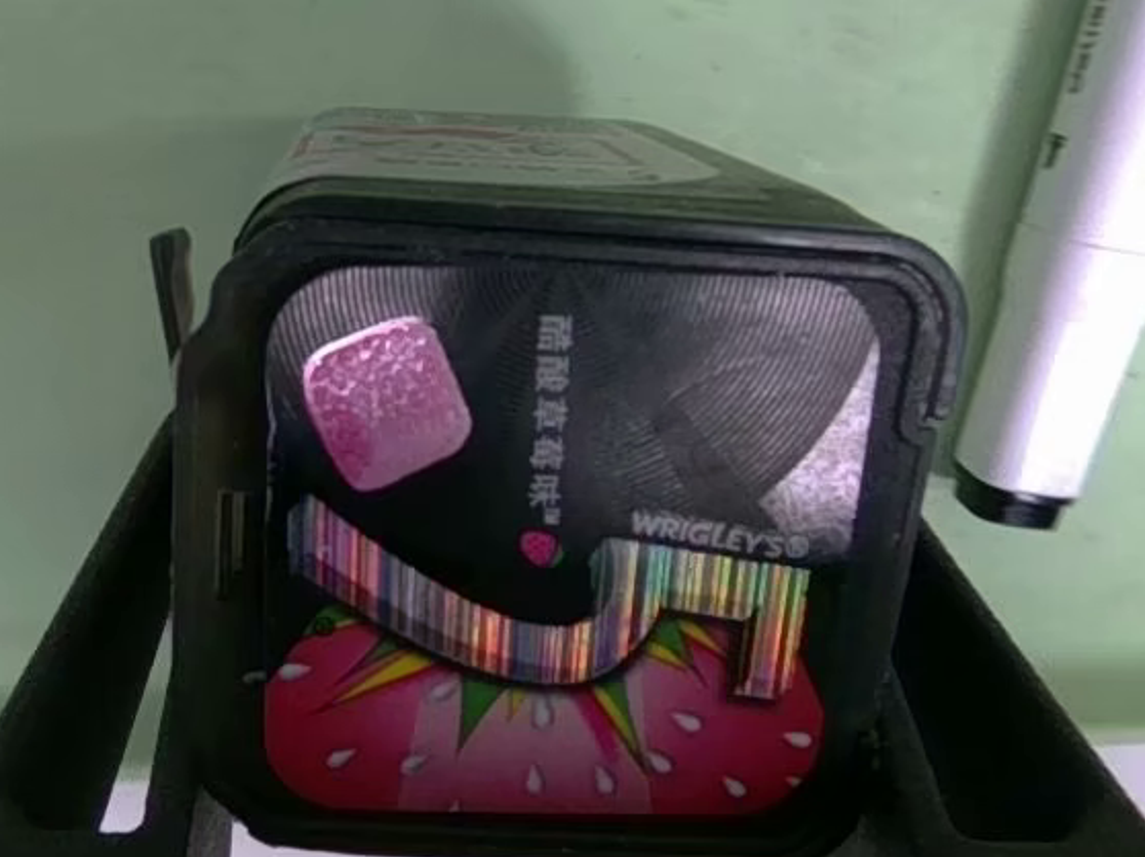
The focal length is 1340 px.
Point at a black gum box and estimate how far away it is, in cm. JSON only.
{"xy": [561, 380], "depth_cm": 8.8}
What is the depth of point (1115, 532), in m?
0.182
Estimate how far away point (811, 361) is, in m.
0.087
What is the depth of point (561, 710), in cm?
9.3
